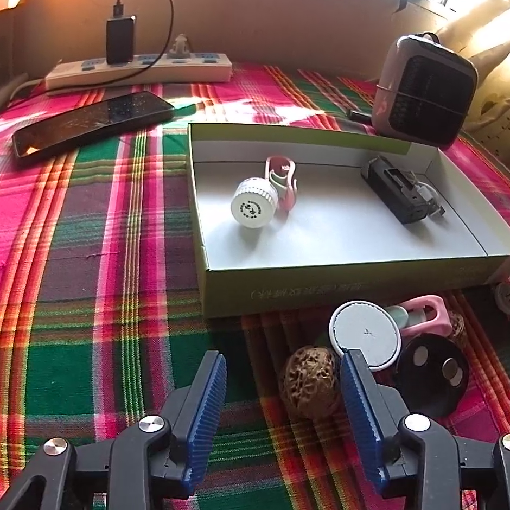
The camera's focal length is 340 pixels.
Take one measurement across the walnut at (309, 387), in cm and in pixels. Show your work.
Actual size ≈ 3.1 cm
Opposite edges: (307, 345), (311, 420)
Size in pixels = √((311 - 307)² + (420 - 345)²) = 75 px
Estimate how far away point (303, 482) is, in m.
0.122
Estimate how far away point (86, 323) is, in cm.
14.7
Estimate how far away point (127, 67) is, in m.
0.334
